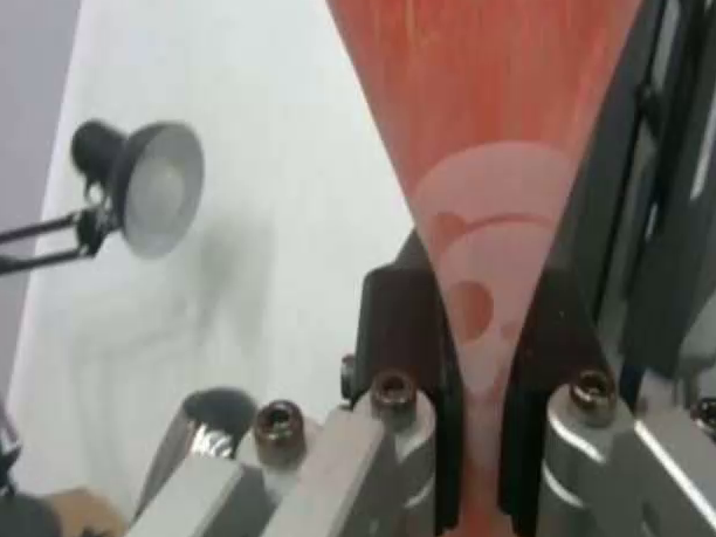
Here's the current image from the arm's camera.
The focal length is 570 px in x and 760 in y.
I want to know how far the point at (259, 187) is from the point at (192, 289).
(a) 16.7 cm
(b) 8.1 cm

(a) 16.7 cm

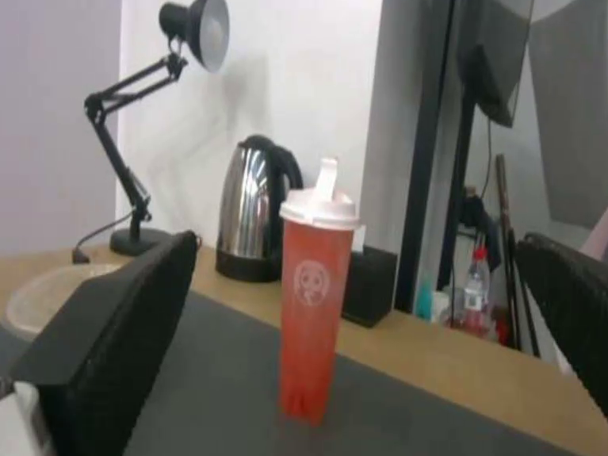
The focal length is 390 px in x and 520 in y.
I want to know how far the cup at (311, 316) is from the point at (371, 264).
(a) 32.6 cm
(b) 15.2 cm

(a) 32.6 cm

